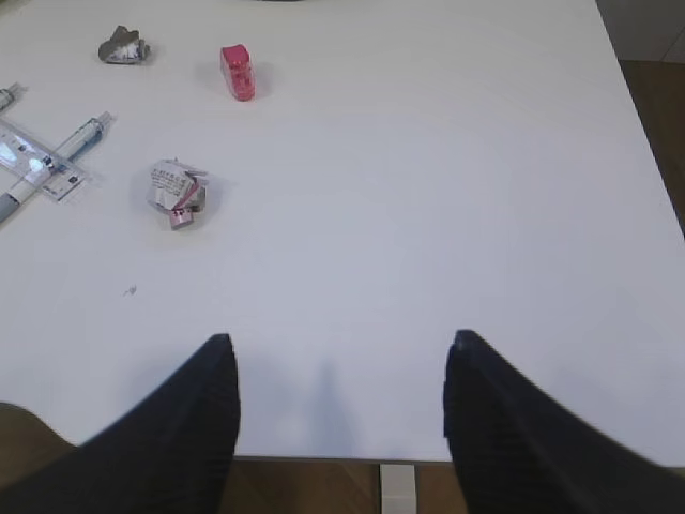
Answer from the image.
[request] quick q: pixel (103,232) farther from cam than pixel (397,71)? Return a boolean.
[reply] false
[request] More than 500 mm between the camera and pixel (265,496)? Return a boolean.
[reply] false
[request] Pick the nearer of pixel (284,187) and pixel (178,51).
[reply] pixel (284,187)
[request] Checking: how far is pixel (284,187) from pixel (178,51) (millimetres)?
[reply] 173 mm
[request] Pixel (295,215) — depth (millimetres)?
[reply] 378 mm
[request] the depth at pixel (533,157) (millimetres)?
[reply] 419 mm
